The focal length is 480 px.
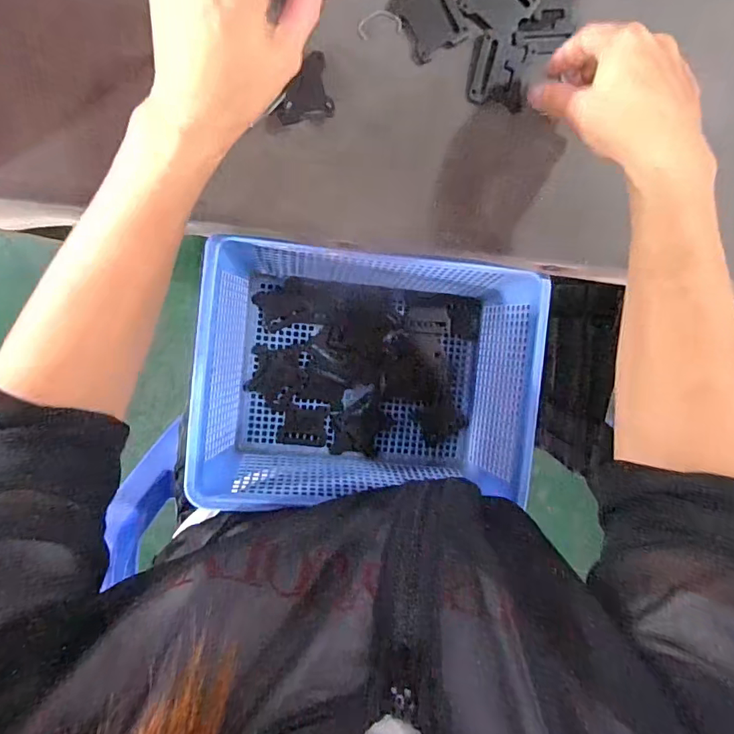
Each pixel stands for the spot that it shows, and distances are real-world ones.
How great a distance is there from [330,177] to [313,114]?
0.046m

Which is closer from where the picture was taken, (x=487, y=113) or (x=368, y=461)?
(x=487, y=113)

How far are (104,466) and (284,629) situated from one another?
0.154 metres

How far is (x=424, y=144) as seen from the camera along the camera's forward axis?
374mm

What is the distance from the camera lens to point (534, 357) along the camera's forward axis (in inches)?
17.27

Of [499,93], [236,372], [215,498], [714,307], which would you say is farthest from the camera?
[236,372]

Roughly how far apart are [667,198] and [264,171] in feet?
0.883

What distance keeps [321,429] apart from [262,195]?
0.830ft

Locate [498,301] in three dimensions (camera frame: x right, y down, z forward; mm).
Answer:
(137, -68, 500)

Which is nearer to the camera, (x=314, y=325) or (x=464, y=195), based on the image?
(x=464, y=195)

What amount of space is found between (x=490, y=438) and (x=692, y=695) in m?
0.292

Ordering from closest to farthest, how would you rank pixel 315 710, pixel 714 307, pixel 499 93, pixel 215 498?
pixel 315 710
pixel 714 307
pixel 499 93
pixel 215 498

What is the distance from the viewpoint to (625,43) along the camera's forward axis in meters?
0.277

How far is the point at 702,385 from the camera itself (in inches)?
11.37

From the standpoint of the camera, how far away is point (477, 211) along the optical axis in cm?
38.5

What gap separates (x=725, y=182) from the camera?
0.603m

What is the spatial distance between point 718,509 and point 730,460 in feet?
0.109

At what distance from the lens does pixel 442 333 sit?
0.524 m

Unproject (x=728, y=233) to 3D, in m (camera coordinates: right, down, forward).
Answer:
(0.465, -0.172, 0.618)

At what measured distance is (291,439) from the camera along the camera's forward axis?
51.6 cm

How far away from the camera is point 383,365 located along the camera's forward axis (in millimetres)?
522

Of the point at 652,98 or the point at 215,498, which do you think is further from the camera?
the point at 215,498

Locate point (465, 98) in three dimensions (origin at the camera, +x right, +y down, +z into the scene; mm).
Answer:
(77, -210, 370)
